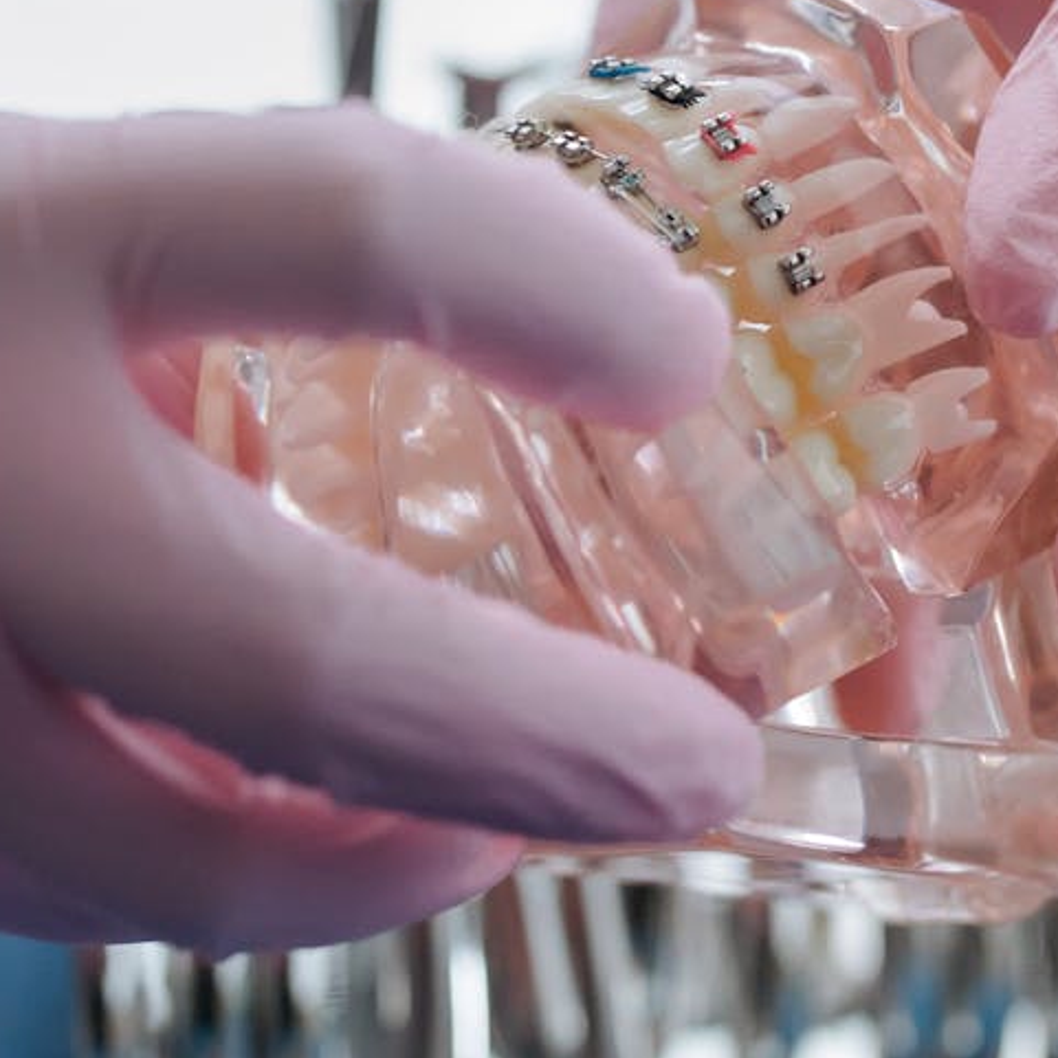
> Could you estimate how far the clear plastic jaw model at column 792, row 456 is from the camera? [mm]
Roughly 344 mm from the viewpoint.
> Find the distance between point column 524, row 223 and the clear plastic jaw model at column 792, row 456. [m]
About 0.039 m apart.
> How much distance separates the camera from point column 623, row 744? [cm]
About 32.6 cm.
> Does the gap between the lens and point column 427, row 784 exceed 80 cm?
No
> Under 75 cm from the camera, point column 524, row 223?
Yes
